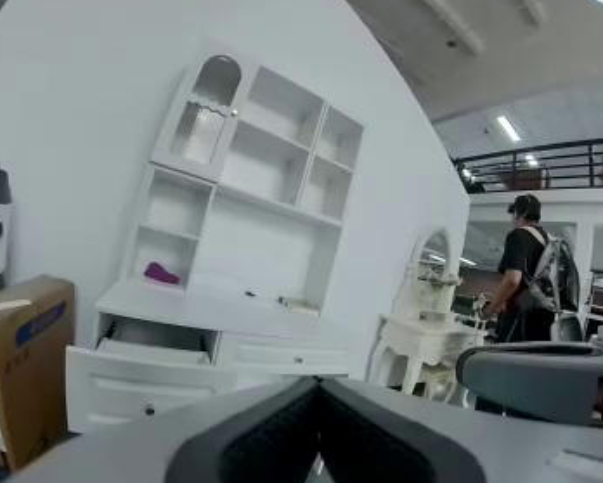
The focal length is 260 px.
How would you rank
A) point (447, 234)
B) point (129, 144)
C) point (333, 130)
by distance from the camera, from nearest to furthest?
point (129, 144) → point (333, 130) → point (447, 234)

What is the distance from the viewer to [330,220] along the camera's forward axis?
1362mm

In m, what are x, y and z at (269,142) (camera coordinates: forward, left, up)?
(1.318, 0.169, 0.513)

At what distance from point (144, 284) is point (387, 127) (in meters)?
1.849

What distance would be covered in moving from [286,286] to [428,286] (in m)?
1.352

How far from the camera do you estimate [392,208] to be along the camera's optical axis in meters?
1.873

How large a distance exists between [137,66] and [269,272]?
1.312 metres

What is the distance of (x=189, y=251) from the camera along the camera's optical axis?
1280 mm

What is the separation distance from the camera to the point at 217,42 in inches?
41.05

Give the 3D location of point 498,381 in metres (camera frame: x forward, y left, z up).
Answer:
(0.100, -0.098, -0.070)

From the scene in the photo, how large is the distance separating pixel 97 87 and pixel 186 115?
0.559 metres

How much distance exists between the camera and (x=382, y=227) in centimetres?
183.4

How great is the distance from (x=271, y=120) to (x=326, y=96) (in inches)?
17.27

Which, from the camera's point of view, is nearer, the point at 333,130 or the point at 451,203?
the point at 333,130

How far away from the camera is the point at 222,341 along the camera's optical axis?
0.801 metres

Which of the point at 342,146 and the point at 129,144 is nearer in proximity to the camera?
the point at 129,144

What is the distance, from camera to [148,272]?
1135 millimetres

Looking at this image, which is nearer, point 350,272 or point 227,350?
point 227,350

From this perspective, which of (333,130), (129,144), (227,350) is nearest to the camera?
(227,350)

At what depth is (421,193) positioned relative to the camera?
2027mm

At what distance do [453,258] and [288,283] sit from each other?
1688 mm

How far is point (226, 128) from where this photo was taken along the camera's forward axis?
3.585 ft

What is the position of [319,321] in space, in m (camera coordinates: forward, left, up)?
(1.248, -0.087, -0.394)
